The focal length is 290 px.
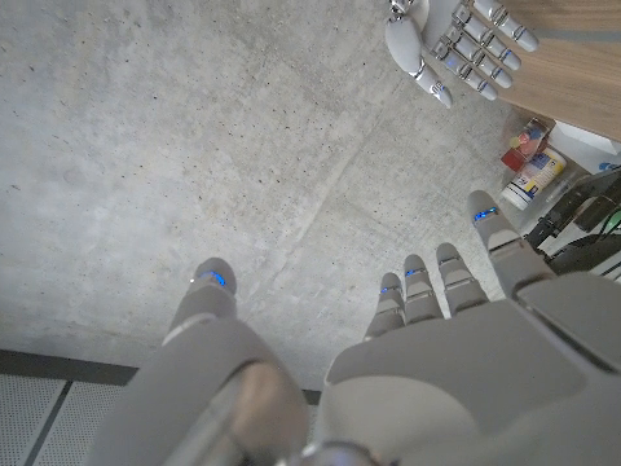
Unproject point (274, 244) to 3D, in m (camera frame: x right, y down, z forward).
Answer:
(-0.128, 0.041, 1.114)

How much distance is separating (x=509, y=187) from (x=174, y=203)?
123.1cm

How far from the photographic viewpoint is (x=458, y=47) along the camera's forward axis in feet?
1.21

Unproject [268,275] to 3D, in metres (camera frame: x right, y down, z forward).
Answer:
(-0.163, 0.159, 1.183)

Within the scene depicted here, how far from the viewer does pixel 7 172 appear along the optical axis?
0.88 metres

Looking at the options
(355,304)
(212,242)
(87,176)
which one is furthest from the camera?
(355,304)

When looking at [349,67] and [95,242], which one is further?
[95,242]

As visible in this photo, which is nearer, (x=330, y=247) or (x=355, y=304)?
(x=330, y=247)

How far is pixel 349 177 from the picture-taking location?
101.7 centimetres

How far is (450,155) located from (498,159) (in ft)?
0.73

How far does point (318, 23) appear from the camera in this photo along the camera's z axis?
0.78m

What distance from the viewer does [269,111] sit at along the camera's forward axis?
0.88 meters

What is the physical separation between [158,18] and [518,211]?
136.9cm

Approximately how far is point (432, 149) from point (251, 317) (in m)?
0.98

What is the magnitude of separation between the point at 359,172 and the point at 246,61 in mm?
455

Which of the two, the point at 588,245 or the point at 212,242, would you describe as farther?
the point at 212,242

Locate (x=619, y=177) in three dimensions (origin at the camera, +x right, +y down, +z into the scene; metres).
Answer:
(0.596, -0.099, 0.491)

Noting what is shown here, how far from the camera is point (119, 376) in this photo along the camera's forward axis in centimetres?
130.8

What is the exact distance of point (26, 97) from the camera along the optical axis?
0.80 metres

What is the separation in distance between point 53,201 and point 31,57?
0.35 meters

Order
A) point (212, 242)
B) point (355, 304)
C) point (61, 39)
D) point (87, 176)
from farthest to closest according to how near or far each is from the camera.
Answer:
point (355, 304) → point (212, 242) → point (87, 176) → point (61, 39)

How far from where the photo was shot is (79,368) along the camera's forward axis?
126.8 centimetres

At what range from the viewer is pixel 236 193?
99.4 cm
